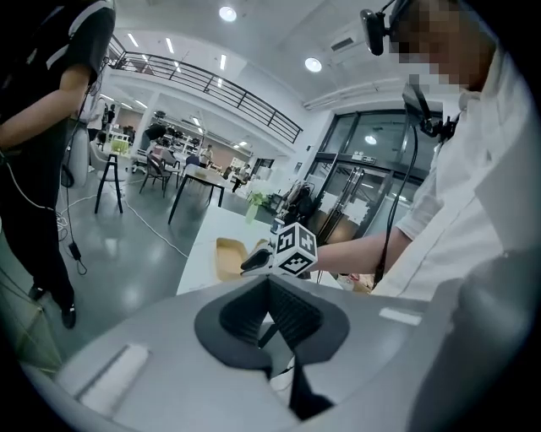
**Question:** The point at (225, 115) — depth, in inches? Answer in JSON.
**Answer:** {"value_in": 124.1}

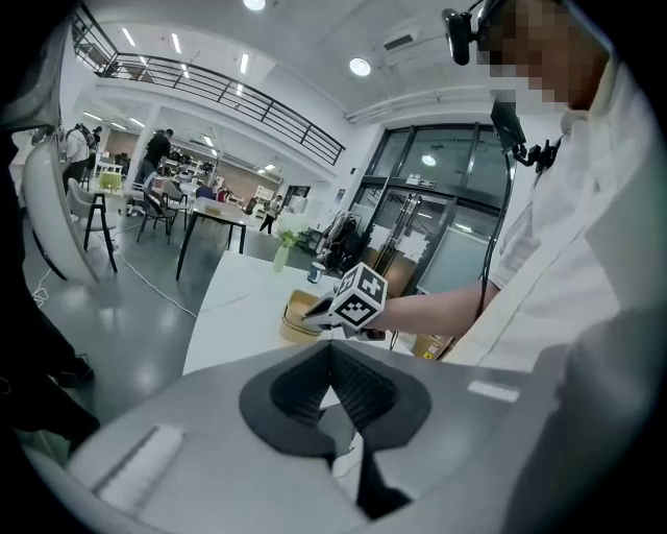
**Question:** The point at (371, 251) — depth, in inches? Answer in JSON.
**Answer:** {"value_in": 128.1}

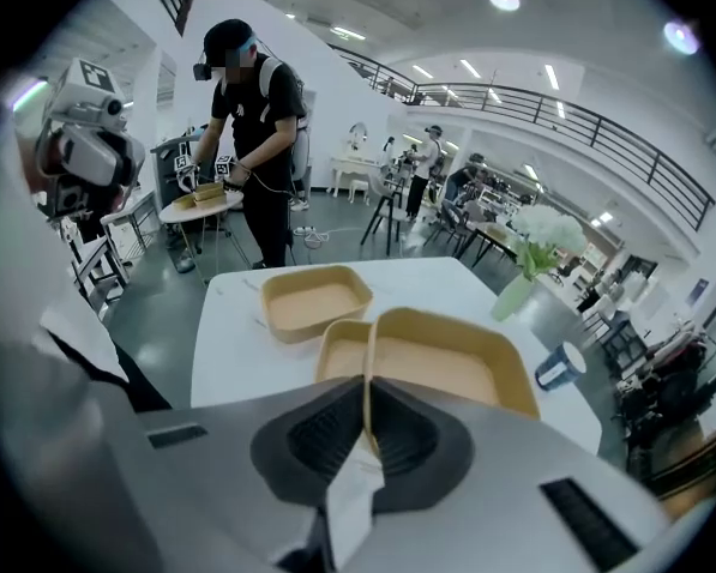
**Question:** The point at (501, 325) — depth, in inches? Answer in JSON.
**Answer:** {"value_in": 14.3}

